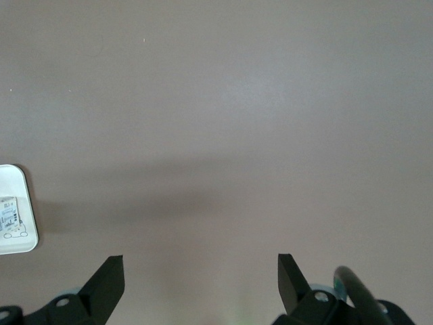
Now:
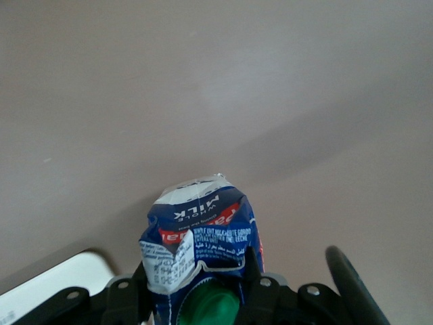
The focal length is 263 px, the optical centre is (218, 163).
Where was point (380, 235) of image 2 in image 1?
[234, 245]
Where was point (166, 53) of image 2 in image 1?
[119, 48]
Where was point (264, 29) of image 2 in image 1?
[196, 56]
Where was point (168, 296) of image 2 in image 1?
moved
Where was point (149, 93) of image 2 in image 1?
[97, 71]
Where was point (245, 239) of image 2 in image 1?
moved
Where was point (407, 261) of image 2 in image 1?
[249, 273]
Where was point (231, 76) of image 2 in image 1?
[160, 81]
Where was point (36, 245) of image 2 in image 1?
out of view
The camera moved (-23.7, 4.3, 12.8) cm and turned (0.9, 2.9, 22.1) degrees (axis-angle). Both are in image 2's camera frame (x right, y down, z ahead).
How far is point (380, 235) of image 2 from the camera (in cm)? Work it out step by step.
Same point in image 1: (234, 245)
Lens distortion: small
Without the rotation = (234, 245) rotated by (-0.9, -2.9, -22.1) degrees = (251, 240)
Parallax in x = 251 - 380 = -129 px
Pixels from centre = 251 - 218 = 33 px
Depth = (focal length · move right - pixels from centre · move ahead) / parallax = (263 · (-23.7) - 33 · 12.8) / (-129) = (-6233.1 - 422.4) / (-129) = -6655.5 / (-129) = 51.6 cm
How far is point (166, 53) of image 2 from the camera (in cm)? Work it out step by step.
Same point in image 1: (119, 48)
Lens distortion: small
Without the rotation = (119, 48) rotated by (-0.9, -2.9, -22.1) degrees = (68, 99)
Parallax in x = 68 - 166 = -98 px
Pixels from centre = 68 - 218 = -150 px
Depth = (focal length · move right - pixels from centre · move ahead) / parallax = (263 · (-23.7) - (-150) · 12.8) / (-98) = (-6233.1 - (-1920)) / (-98) = -4313.1 / (-98) = 44.0 cm
